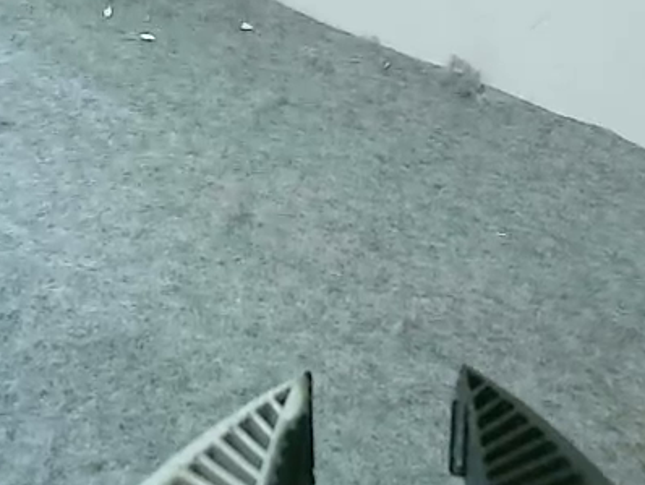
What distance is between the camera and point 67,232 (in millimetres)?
376

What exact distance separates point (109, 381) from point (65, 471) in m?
0.043

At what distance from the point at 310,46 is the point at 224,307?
0.267m

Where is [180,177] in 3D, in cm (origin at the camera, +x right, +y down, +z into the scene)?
(-7.8, -3.6, 41.8)

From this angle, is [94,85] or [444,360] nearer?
[444,360]

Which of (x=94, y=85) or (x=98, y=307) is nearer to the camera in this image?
(x=98, y=307)

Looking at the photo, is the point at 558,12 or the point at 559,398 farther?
the point at 558,12

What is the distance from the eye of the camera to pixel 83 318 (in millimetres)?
338

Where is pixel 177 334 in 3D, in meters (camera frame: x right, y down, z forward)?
(-0.065, 0.042, 0.337)

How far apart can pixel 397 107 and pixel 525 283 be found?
0.174 m

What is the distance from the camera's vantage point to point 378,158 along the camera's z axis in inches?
18.02

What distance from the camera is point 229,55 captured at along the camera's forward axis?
1.710 ft

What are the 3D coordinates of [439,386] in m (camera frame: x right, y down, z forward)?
(0.054, 0.067, 0.330)

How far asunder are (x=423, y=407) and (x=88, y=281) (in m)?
0.167

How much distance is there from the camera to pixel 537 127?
0.511 meters

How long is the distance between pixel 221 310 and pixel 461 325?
0.389 ft

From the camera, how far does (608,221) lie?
17.37 inches

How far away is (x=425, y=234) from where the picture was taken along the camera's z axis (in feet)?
1.339

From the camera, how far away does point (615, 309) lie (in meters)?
0.387

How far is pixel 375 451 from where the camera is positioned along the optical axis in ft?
0.985

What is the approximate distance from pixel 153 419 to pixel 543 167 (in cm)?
30.1
